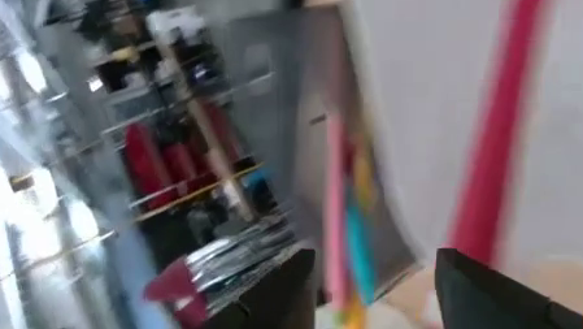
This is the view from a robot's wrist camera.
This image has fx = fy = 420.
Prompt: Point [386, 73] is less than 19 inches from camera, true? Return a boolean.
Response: true

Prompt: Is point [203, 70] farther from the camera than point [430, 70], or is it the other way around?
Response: point [203, 70]

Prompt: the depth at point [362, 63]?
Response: approximately 13.0 inches

